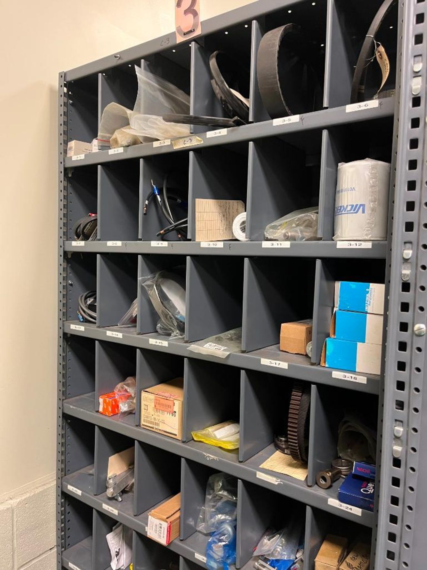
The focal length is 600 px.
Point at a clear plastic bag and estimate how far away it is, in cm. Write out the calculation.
Location: (168, 299)
Edge pixels: (162, 270), (175, 337)
Span in pixels = √((175 − 162)² + (337 − 270)²) = 68 px
Physical span ≈ 19.1 cm
Depth = focal length × physical span ÷ span in pixels = 600 × 19.1 ÷ 68 = 168.5 cm
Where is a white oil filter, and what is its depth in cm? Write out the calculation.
Location: (362, 200)
Edge pixels: (358, 239), (366, 158)
Span in pixels = √((366 − 358)² + (239 − 158)²) = 81 px
Physical span ≈ 17.6 cm
Depth = focal length × physical span ÷ span in pixels = 600 × 17.6 ÷ 81 = 130.4 cm
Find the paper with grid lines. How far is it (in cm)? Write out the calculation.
Location: (216, 219)
Edge pixels: (196, 235), (240, 200)
Span in pixels = √((240 − 196)² + (235 − 200)²) = 56 px
Physical span ≈ 14.9 cm
Depth = focal length × physical span ÷ span in pixels = 600 × 14.9 ÷ 56 = 159.6 cm
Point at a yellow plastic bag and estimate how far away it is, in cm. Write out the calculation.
Location: (220, 435)
Edge pixels: (192, 436), (239, 434)
Span in pixels = √((239 − 192)² + (436 − 434)²) = 47 px
Physical span ≈ 12.4 cm
Depth = focal length × physical span ÷ span in pixels = 600 × 12.4 ÷ 47 = 158.3 cm
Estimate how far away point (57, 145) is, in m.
1.877
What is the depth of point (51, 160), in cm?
187.0
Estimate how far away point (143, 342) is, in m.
1.656
